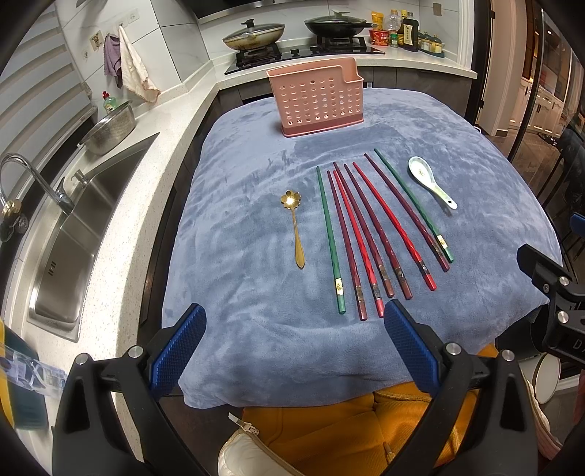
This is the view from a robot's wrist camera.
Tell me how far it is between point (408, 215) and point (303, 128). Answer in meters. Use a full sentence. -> A string stretched from point (408, 215) to point (303, 128) would measure 0.288 m.
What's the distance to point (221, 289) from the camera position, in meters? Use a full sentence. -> Point (221, 289) appears at a camera distance of 0.274 m.
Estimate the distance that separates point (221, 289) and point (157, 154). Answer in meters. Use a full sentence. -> The 3D distance between point (221, 289) and point (157, 154) comes to 0.386 m.
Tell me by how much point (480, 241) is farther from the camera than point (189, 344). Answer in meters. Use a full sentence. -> Point (480, 241) sits deeper in the scene than point (189, 344), by 0.151 m.
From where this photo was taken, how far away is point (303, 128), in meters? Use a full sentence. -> In this image, the depth of point (303, 128) is roughly 0.438 m.
